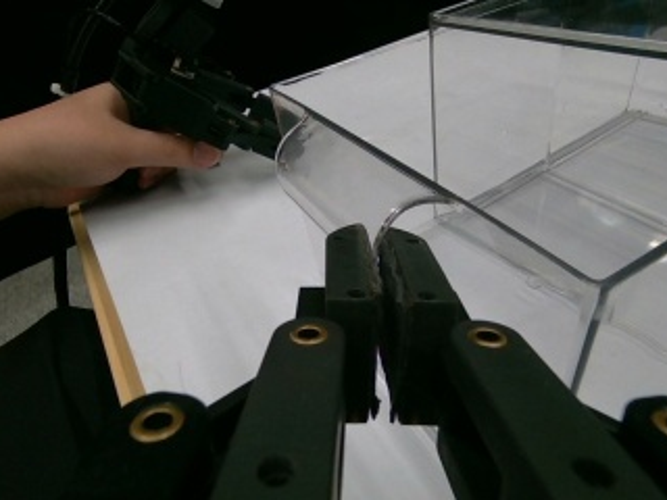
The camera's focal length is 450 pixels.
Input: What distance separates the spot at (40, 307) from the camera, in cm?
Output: The distance from the camera to the spot at (40, 307) is 128.9 cm.
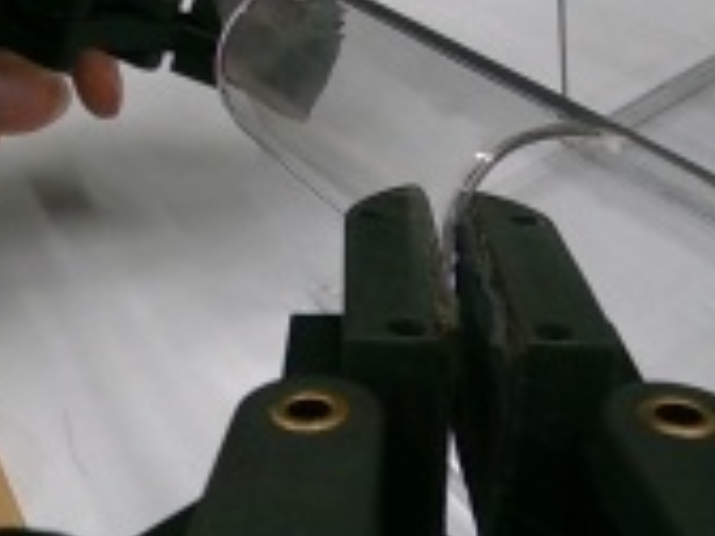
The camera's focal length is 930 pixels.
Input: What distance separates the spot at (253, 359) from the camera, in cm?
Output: The distance from the camera to the spot at (253, 359) is 23.3 cm.
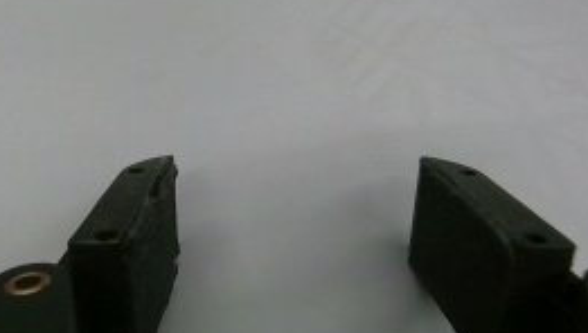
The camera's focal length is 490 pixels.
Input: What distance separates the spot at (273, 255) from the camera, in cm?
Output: The distance from the camera to the spot at (273, 255) is 11.3 cm.
